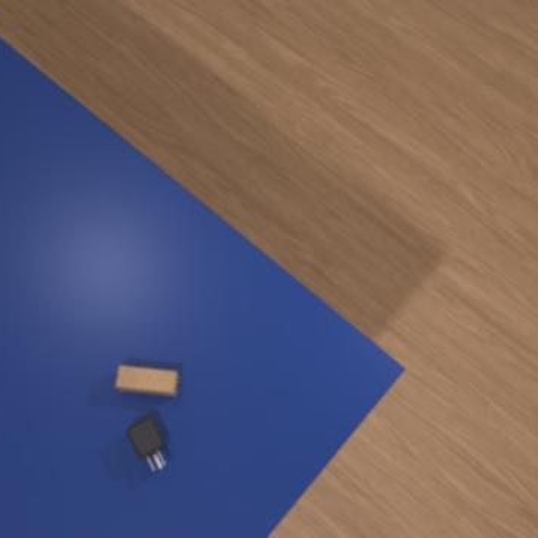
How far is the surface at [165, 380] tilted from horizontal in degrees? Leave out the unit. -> 0
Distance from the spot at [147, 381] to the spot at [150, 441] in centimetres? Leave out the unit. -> 6.6
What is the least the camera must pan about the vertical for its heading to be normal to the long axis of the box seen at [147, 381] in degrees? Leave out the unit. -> 6
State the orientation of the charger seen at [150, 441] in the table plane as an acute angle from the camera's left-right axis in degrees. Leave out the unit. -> 62
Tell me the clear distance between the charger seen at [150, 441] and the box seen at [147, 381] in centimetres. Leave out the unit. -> 2.9
